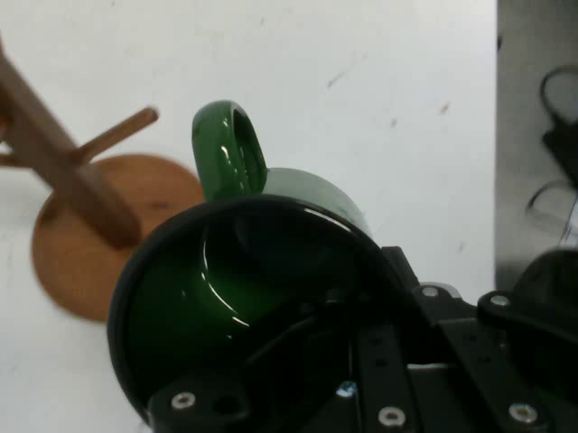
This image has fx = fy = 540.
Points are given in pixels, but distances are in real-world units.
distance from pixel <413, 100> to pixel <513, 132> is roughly 1015 millimetres
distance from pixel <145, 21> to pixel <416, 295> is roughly 488 millimetres
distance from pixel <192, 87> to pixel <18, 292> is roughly 234 millimetres
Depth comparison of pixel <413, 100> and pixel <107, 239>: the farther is pixel <413, 100>.
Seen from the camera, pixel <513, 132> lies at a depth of 1405 millimetres.
